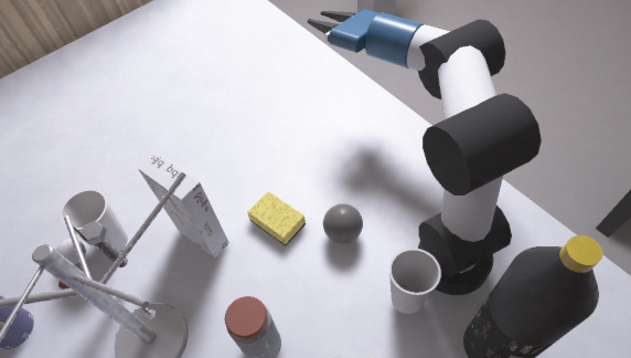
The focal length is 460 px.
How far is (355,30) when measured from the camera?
76.9cm

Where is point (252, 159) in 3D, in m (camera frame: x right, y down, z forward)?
(-0.125, -0.037, 0.906)

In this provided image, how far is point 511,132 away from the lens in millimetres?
511

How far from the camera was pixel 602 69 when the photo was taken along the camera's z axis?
2159 mm

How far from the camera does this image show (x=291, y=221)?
78.5cm

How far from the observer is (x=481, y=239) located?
0.64 meters

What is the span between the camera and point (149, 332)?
2.213 feet

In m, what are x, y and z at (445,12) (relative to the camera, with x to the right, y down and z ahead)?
(0.660, -0.845, 2.466)

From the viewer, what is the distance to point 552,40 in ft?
7.51

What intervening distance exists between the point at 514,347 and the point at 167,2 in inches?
44.45

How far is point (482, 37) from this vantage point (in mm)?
687

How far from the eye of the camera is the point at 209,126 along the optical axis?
0.96m

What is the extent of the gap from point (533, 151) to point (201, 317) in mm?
533

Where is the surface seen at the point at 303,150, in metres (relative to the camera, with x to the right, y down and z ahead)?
(-0.023, -0.054, 0.910)

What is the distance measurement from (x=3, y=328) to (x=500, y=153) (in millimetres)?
521
